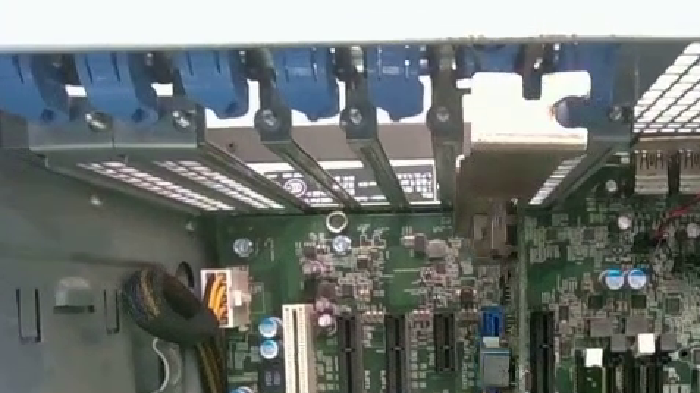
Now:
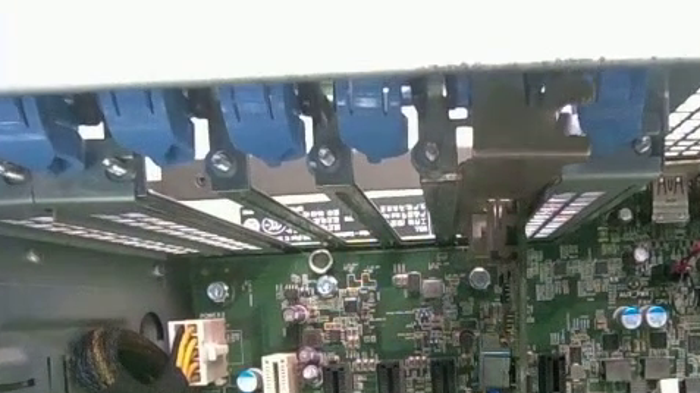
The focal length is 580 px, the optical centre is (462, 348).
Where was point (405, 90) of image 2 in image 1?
[423, 62]
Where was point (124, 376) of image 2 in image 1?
[167, 309]
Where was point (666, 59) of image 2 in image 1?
[624, 37]
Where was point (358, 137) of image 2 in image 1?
[383, 99]
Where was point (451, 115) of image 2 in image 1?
[458, 84]
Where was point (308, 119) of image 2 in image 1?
[342, 84]
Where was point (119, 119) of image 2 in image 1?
[192, 78]
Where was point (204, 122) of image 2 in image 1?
[256, 84]
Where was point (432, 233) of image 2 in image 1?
[437, 199]
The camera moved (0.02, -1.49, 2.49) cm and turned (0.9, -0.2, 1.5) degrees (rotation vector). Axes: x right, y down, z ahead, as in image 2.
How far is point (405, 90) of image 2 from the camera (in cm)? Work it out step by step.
Same point in image 1: (423, 62)
Lens distortion: small
Corrected for the turn = (423, 62) rotated by (-0.9, 0.2, -1.5) degrees = (418, 74)
Disparity in y = 74 - 90 = -16 px
Pixels from centre = 74 - 348 = -274 px
Depth = (focal length · move down - pixels from centre · move ahead) / disparity = (580 · (-1.49) - (-274) · 2.49) / (-16) = (-864.2 - (-682.26)) / (-16) = -181.94 / (-16) = 11.4 cm
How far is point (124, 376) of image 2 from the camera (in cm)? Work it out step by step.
Same point in image 1: (167, 309)
Lens distortion: small
Corrected for the turn = (167, 309) rotated by (-0.9, 0.2, -1.5) degrees = (169, 326)
Disparity in y = 326 - 376 = -50 px
Pixels from centre = 326 - 348 = -22 px
Depth = (focal length · move down - pixels from centre · move ahead) / disparity = (580 · (-1.49) - (-22) · 2.49) / (-50) = (-864.2 - (-54.78)) / (-50) = -809.42 / (-50) = 16.2 cm
